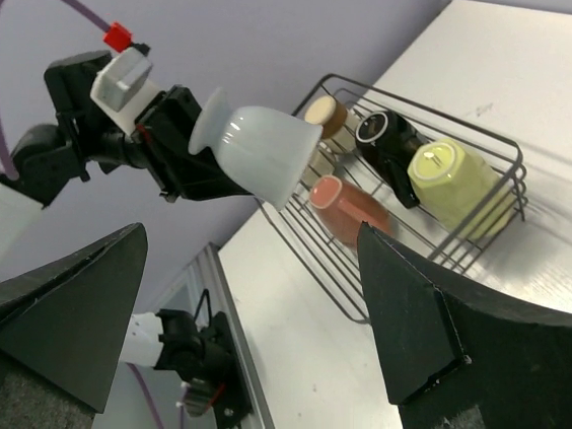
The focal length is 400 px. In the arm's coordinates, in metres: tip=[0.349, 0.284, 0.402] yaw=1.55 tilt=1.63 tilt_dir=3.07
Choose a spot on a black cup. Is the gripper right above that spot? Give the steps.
Black cup: pixel (388, 140)
Where the gripper would land: below the image
Offset right in the image ~ -0.020 m
Offset up in the image ~ 0.304 m
Image right, in the arm's axes = (cos(yaw), sin(yaw)) = (cos(1.55), sin(1.55)) = (0.021, 1.000)
Image up, in the arm's axes = (-sin(yaw), cos(yaw)) = (-1.000, 0.021)
Move = offset right * image right + offset up * image up = -0.020 * (0.021, 1.000) + 0.304 * (-1.000, 0.021) = (-0.304, -0.014) m
Target = tip + move = (0.349, 0.284) + (-0.304, -0.014) = (0.045, 0.270) m
Length of the move = sqrt((-0.304)**2 + (-0.014)**2) = 0.304 m
Lined up (within 0.02 m)? 0.304 >= 0.02, so no
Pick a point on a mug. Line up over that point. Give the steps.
Mug: pixel (343, 206)
Where the gripper would land: below the image
Offset right in the image ~ -0.107 m
Offset up in the image ~ 0.254 m
Image right, in the arm's axes = (cos(yaw), sin(yaw)) = (cos(1.55), sin(1.55)) = (0.021, 1.000)
Image up, in the arm's axes = (-sin(yaw), cos(yaw)) = (-1.000, 0.021)
Move = offset right * image right + offset up * image up = -0.107 * (0.021, 1.000) + 0.254 * (-1.000, 0.021) = (-0.256, -0.102) m
Target = tip + move = (0.349, 0.284) + (-0.256, -0.102) = (0.093, 0.182) m
Length of the move = sqrt((-0.256)**2 + (-0.102)**2) = 0.276 m
Lined up to begin with (within 0.02 m)? 0.276 >= 0.02, so no
